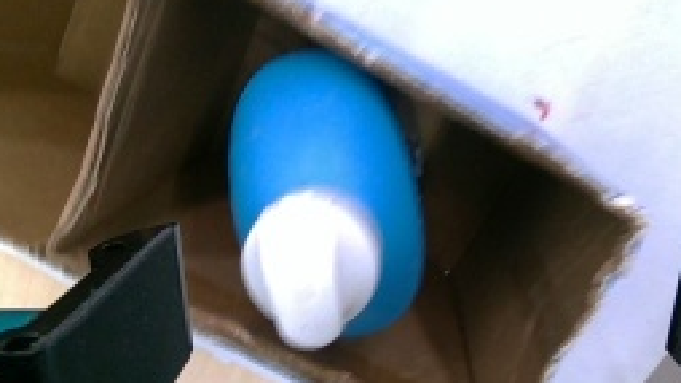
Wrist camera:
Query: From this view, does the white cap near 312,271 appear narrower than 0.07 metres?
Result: Yes.
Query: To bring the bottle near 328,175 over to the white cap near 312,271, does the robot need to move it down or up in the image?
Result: Down.
